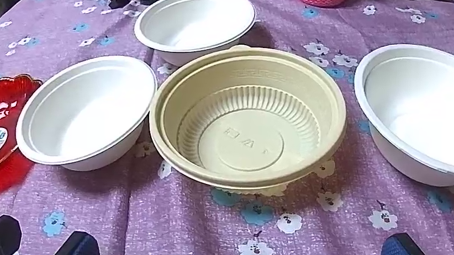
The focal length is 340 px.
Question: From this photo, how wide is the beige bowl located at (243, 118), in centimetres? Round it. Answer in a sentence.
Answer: The width of the beige bowl located at (243, 118) is 14 cm.

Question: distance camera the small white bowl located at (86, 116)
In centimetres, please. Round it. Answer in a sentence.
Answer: The distance from the camera to the small white bowl located at (86, 116) is 30 cm.

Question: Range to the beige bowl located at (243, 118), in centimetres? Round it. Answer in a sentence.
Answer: The range from the camera to the beige bowl located at (243, 118) is 30 cm.

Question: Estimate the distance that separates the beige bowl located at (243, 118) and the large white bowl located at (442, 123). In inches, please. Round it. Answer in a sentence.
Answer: The large white bowl located at (442, 123) lies at a distance from the beige bowl located at (243, 118) of about 7 in.

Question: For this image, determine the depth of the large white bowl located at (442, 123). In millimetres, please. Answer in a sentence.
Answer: Looking through the camera, the large white bowl located at (442, 123) is about 270 mm away.

